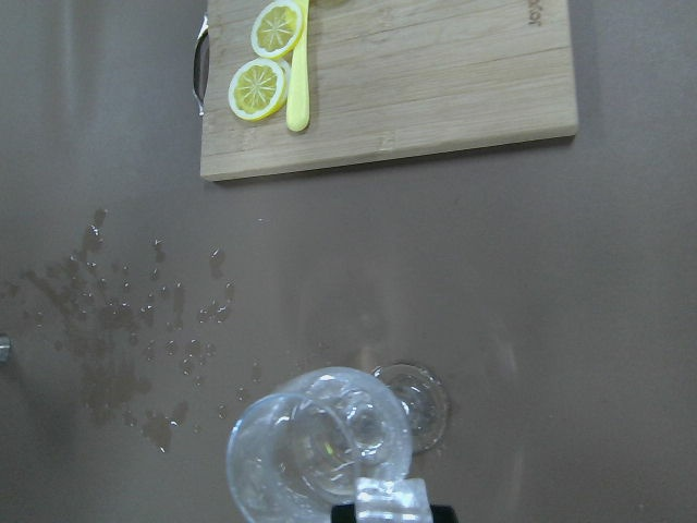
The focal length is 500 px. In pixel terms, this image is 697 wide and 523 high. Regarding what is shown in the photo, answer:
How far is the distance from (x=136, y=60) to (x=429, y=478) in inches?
20.29

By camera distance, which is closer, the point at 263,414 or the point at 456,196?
the point at 263,414

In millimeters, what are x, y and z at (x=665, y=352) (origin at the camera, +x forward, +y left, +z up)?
(338, -213, -62)

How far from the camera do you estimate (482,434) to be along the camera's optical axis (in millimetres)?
372

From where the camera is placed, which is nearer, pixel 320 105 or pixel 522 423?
pixel 522 423

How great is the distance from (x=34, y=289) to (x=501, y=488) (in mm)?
517

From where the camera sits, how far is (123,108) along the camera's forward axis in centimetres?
55.0

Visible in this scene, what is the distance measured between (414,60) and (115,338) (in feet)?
1.276

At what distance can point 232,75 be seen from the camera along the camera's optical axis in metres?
0.481

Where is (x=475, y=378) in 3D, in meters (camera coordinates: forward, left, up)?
(0.379, -0.095, -0.089)

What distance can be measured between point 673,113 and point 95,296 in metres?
0.543

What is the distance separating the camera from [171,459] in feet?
1.521

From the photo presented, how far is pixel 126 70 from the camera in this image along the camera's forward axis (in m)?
0.557

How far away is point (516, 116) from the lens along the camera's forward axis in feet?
1.252

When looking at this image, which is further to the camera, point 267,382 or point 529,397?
point 267,382

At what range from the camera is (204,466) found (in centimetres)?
45.0

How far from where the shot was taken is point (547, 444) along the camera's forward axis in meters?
0.356

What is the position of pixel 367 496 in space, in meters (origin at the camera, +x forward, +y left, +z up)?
(0.150, -0.005, -0.071)

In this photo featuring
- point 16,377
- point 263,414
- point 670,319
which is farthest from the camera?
point 16,377

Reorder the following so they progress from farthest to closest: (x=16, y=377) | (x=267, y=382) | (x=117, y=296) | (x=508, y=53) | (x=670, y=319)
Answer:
(x=16, y=377)
(x=117, y=296)
(x=267, y=382)
(x=508, y=53)
(x=670, y=319)

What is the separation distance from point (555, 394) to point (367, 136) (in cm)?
24.8

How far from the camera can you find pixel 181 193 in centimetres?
50.5

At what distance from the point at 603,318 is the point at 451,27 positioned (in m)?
0.256
